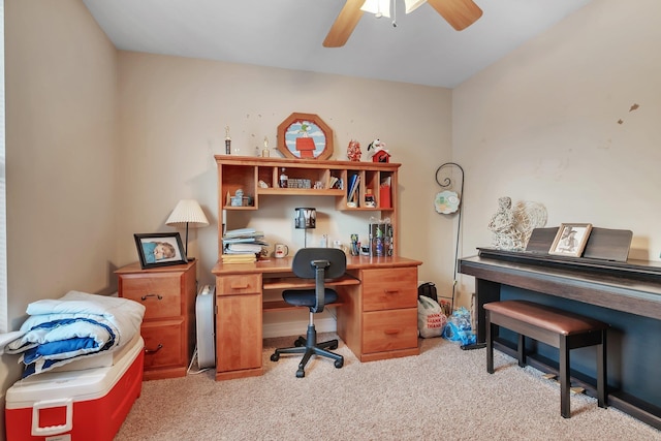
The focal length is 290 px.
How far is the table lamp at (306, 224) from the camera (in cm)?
267.2
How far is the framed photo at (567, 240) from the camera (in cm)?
195.9
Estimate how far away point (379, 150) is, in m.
2.85
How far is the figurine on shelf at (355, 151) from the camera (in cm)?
280.3
